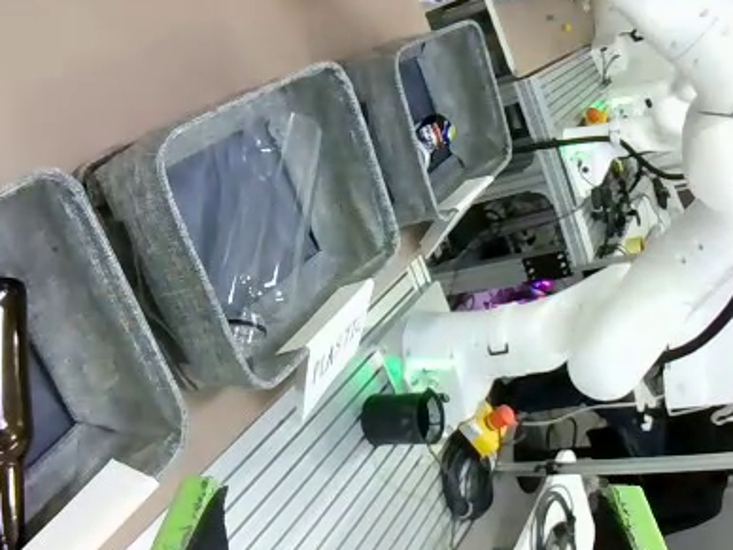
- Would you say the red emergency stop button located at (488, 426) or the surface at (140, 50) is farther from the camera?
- The red emergency stop button located at (488, 426), by depth.
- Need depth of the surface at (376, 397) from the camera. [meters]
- It's roughly 1.034m from the lens.
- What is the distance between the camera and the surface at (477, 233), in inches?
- Estimated at 97.8in.
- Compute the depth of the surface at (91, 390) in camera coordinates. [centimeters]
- Maybe 48.6cm.
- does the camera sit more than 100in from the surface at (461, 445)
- no
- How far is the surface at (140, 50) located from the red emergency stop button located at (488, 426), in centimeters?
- It comes to 85.1cm.
